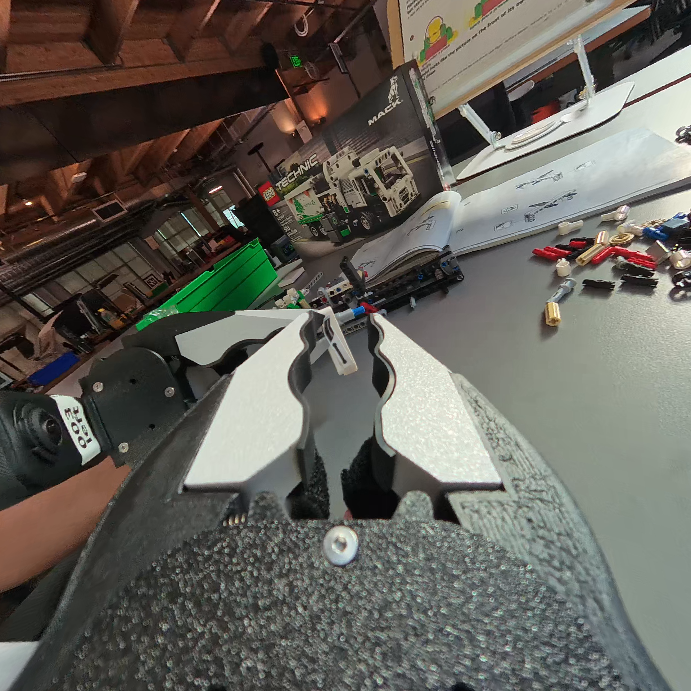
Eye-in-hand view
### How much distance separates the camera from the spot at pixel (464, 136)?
Estimated at 1259 millimetres.

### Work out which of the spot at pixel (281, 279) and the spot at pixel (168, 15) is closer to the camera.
The spot at pixel (281, 279), it seems.

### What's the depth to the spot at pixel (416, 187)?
Close to 468 millimetres.

